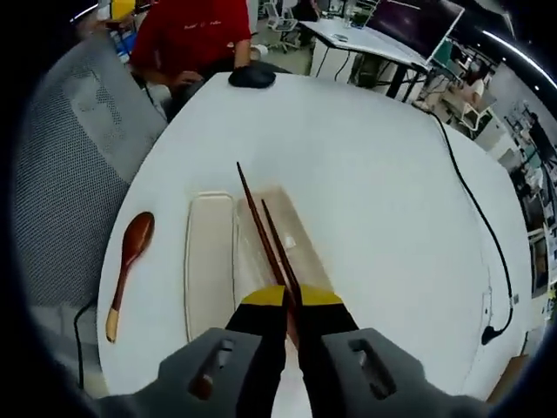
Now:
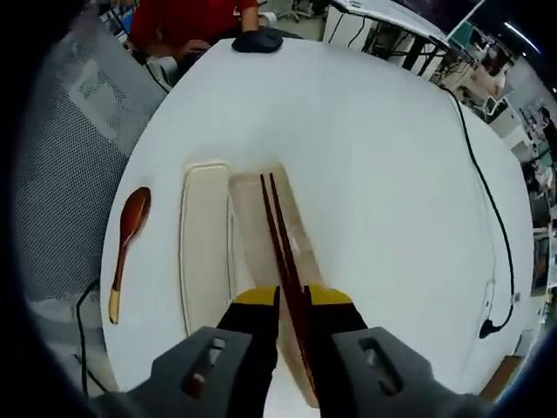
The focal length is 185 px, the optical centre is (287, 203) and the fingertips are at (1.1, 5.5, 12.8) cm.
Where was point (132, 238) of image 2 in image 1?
[134, 259]
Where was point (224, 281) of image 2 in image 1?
[228, 297]
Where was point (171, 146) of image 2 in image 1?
[173, 175]
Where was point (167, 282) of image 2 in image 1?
[171, 301]
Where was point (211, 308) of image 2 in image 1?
[216, 323]
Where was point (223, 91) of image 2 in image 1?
[221, 125]
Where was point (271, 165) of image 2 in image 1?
[271, 189]
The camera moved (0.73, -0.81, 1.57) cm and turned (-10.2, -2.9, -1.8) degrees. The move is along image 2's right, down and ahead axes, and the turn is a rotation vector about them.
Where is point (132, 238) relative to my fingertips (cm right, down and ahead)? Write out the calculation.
Same point in image 1: (134, 259)
Lens distortion: too large to triangulate
Estimated depth ≈ 14.9 cm
Right of the camera ≈ -17.5 cm
Down from the camera ≈ 3.9 cm
From the fingertips = (right, down, depth) − fingertips = (-17.5, 3.9, 14.9) − (1.1, 5.5, 12.8) = (-18.6, -1.6, 2.1) cm
Between the fingers? no
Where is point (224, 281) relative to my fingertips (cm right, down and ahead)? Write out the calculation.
Same point in image 1: (228, 297)
Lens distortion: too large to triangulate
Estimated depth ≈ 14.6 cm
Right of the camera ≈ -5.6 cm
Down from the camera ≈ 6.9 cm
From the fingertips = (right, down, depth) − fingertips = (-5.6, 6.9, 14.6) − (1.1, 5.5, 12.8) = (-6.7, 1.4, 1.8) cm
Between the fingers? no
